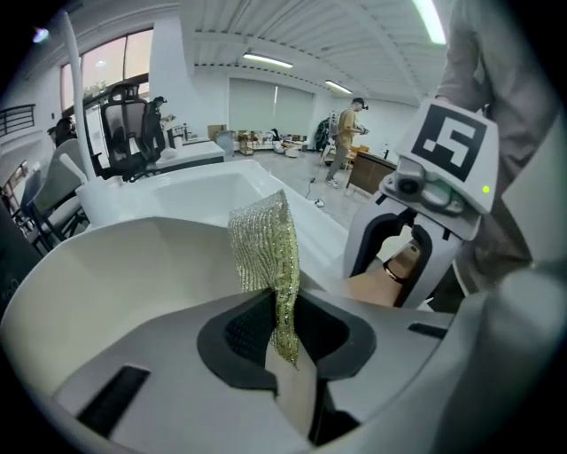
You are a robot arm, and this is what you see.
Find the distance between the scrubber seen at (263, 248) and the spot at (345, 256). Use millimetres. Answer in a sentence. The estimated distance from the spot at (345, 256) to the scrubber seen at (263, 248) is 95 millimetres.
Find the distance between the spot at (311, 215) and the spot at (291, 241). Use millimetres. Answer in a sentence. The estimated distance from the spot at (291, 241) to the spot at (311, 215) is 156 millimetres.
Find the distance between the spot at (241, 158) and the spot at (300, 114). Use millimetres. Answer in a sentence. The estimated distance from the spot at (300, 114) to the spot at (241, 158) is 2701 millimetres.
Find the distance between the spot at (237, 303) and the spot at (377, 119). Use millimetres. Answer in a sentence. The estimated distance from the spot at (377, 119) to the spot at (237, 303) is 4724 millimetres.
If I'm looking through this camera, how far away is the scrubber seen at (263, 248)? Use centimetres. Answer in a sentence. The scrubber seen at (263, 248) lies at roughly 10.5 centimetres from the camera.
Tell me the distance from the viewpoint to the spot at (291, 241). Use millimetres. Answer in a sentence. From the lens, the spot at (291, 241) is about 96 millimetres away.
